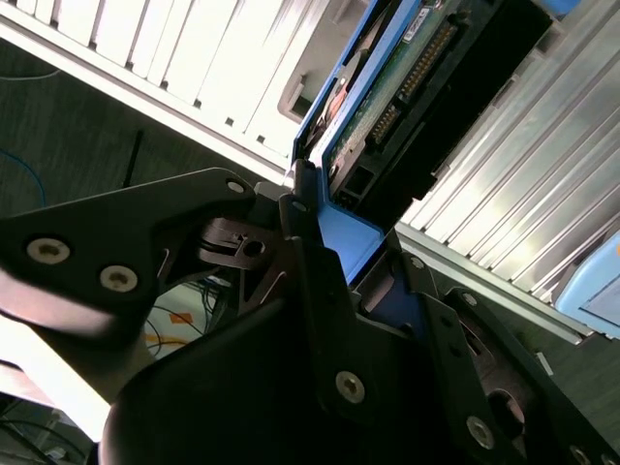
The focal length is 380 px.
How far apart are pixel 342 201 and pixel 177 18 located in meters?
0.36

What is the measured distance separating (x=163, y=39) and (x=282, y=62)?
126 mm

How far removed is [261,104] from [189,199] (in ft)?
1.17

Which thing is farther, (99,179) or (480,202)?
(99,179)

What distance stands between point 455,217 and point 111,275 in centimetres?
48.0

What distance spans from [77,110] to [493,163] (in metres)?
1.32

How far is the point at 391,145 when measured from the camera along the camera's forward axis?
123mm

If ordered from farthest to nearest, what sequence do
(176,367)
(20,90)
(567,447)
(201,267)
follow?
(20,90), (201,267), (567,447), (176,367)

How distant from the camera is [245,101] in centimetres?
42.7

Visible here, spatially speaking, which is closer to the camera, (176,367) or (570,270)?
(176,367)

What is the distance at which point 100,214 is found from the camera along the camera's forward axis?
81mm

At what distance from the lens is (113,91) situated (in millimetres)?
422

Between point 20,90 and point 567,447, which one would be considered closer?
point 567,447

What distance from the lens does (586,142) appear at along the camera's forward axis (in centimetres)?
43.9

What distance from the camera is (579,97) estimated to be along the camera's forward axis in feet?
1.36

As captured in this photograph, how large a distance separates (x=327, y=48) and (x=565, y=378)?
2.15m

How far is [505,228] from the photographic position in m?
0.50

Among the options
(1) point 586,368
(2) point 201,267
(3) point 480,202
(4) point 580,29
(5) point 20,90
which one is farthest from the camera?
(1) point 586,368

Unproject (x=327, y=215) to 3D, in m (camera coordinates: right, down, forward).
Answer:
(0.006, -0.005, 0.133)

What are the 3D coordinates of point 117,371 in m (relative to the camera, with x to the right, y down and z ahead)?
(-0.034, 0.025, 0.068)

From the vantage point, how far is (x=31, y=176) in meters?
1.39

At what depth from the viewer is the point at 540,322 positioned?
22.78 inches

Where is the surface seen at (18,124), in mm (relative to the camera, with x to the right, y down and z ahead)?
(-991, -361, 1293)
